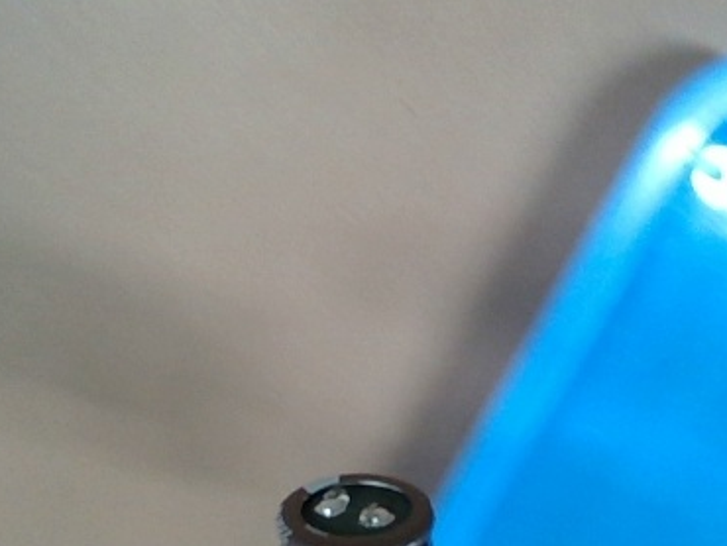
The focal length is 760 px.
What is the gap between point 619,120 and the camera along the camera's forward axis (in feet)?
0.794

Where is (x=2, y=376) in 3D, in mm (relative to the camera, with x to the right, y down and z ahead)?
(-124, 36, 266)

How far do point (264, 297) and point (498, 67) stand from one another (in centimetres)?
10.5

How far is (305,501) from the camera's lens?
0.503 feet

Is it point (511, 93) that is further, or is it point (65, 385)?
point (65, 385)

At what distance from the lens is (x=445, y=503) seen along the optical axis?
0.237 m

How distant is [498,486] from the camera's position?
0.234 metres

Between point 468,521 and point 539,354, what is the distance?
6.0cm

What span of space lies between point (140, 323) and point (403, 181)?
100 mm

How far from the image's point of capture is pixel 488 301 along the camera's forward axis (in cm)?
25.6

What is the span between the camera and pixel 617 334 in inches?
10.03

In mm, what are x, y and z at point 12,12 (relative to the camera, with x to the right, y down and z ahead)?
(-105, -77, 240)

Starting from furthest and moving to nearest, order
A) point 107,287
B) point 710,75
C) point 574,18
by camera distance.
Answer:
point 107,287
point 574,18
point 710,75

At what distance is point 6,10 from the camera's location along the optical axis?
240 millimetres

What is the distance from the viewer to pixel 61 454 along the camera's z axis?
0.892 feet

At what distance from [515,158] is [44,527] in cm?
21.4

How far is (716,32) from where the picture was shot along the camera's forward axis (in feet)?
0.772

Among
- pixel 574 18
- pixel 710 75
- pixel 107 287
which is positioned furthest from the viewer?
pixel 107 287

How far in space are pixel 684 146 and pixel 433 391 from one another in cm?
11.4

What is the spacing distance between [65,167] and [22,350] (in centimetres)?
6.5

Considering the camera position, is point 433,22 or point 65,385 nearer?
point 433,22

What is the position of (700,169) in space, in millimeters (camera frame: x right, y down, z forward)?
(108, -33, 242)

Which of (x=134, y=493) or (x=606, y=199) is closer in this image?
(x=606, y=199)
